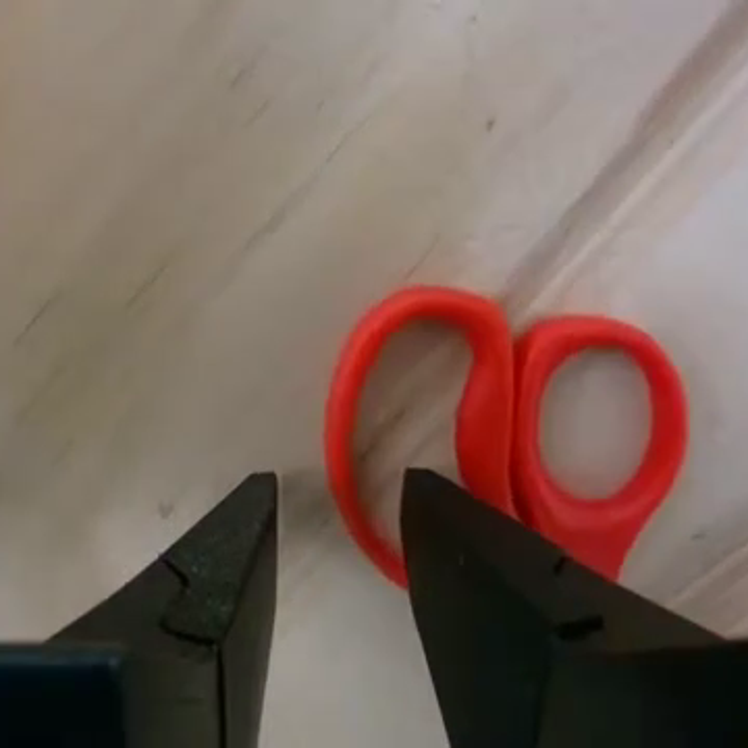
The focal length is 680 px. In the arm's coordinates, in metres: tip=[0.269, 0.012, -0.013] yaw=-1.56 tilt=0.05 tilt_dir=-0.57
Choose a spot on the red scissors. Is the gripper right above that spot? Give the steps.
Red scissors: pixel (508, 429)
Spot straight below the gripper: (342, 496)
Gap right in the image ~ 0.025 m
Gap up in the image ~ 0.013 m
Image right, in the arm's axes = (cos(yaw), sin(yaw)) = (cos(-1.56), sin(-1.56)) = (0.011, -1.000)
Image up, in the arm's axes = (-sin(yaw), cos(yaw)) = (1.000, 0.011)
Move = gap right * image right + gap up * image up = 0.025 * (0.011, -1.000) + 0.013 * (1.000, 0.011) = (0.013, -0.025) m
Goal = tip + move = (0.269, 0.012) + (0.013, -0.025) = (0.282, -0.013) m
Distance to move = sqrt(0.013**2 + (-0.025)**2) = 0.028 m
Lined up (within 0.02 m)? 0.028 >= 0.02, so no
